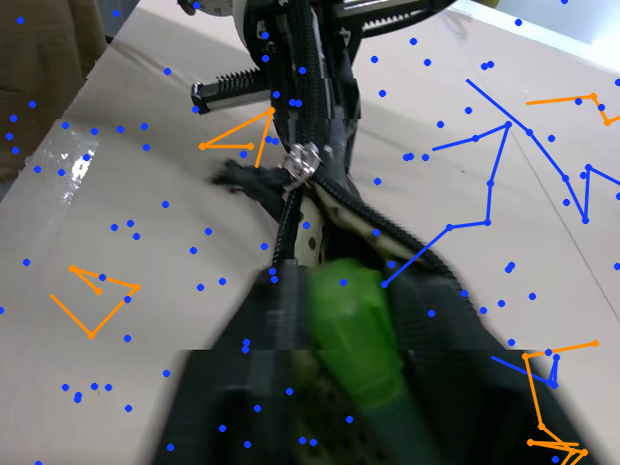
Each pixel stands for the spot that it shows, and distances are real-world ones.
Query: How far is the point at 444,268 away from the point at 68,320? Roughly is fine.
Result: ~6 inches
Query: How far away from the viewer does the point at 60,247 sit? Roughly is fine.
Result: ~7 inches
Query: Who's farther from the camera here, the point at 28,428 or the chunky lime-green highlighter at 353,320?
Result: The point at 28,428
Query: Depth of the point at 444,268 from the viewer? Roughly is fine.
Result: ~3 inches
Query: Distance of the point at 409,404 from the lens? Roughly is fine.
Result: ~3 inches
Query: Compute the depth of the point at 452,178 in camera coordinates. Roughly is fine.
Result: ~13 inches
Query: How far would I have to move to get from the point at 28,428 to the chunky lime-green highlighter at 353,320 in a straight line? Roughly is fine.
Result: ~5 inches
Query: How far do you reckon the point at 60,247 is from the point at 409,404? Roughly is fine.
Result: ~7 inches
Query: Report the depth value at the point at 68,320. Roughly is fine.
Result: ~6 inches
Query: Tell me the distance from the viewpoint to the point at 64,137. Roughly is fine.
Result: ~9 inches
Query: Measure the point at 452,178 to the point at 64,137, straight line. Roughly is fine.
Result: ~11 inches
